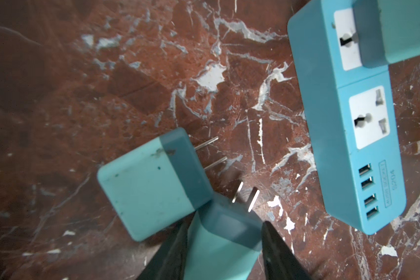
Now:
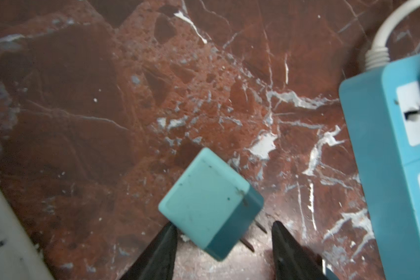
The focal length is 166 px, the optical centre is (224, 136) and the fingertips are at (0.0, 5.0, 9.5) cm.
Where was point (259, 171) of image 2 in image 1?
[207, 104]
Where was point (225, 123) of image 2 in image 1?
[168, 49]
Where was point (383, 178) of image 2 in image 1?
[322, 107]
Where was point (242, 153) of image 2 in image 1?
[188, 84]
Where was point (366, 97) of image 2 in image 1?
[309, 26]
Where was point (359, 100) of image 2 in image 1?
[304, 30]
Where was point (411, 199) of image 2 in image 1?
[343, 120]
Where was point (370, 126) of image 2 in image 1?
[313, 57]
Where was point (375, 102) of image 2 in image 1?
[317, 29]
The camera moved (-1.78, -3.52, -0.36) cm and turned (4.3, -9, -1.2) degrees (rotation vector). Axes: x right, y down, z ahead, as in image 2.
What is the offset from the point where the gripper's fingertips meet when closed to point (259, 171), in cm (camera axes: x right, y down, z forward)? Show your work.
Same point in image 1: (207, 104)
Lens distortion: small
With the camera's turn undone = (207, 104) rotated by (-4.3, 9, 1.2) degrees = (234, 117)
Parallax in y = 117 - 171 = -54 px
Pixels from centre = 117 - 136 = -19 px
Depth = (focal length * move down - pixels from centre * move ahead) / parallax = (166 * (-3.52) - (-19) * (-0.36)) / (-54) = (-584.32 - 6.84) / (-54) = -591.16 / (-54) = 10.9 cm
Right of the camera = (x - centre x) * depth / focal length = (259 - 224) * 10.9 / 166 = 2.3 cm
Down from the camera = (y - centre y) * depth / focal length = (171 - 136) * 10.9 / 166 = 2.3 cm
Offset = (right, down, depth) - fingertips = (2.3, 2.3, 10.9) - (0.0, 5.0, 9.5) = (2.3, -2.7, 1.4) cm
Between the fingers? no
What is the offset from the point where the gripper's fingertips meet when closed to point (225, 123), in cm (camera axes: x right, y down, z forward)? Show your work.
Same point in image 1: (168, 49)
Lens distortion: small
With the camera's turn undone = (168, 49) rotated by (-4.3, 9, 1.2) degrees = (199, 66)
Parallax in y = 66 - 123 = -57 px
Pixels from centre = 66 - 136 = -70 px
Depth = (focal length * move down - pixels from centre * move ahead) / parallax = (166 * (-3.52) - (-70) * (-0.36)) / (-57) = (-584.32 - 25.2) / (-57) = -609.52 / (-57) = 10.7 cm
Right of the camera = (x - centre x) * depth / focal length = (225 - 224) * 10.7 / 166 = 0.1 cm
Down from the camera = (y - centre y) * depth / focal length = (123 - 136) * 10.7 / 166 = -0.8 cm
Offset = (right, down, depth) - fingertips = (0.1, -0.8, 10.7) - (0.0, 5.0, 9.5) = (0.1, -5.8, 1.2) cm
Between the fingers? no
